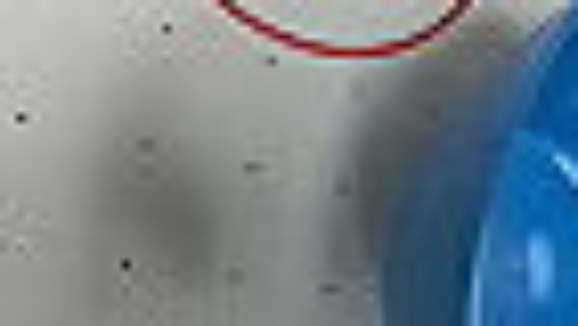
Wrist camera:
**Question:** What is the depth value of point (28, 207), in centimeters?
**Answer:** about 15.1 cm

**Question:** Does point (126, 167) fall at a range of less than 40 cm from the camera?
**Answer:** yes

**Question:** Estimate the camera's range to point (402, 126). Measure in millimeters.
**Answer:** about 196 mm

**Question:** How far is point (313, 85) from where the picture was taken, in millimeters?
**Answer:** about 183 mm

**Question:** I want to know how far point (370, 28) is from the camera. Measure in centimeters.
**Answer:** about 19.2 cm

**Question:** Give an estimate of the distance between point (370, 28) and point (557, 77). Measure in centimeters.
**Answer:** about 5.6 cm

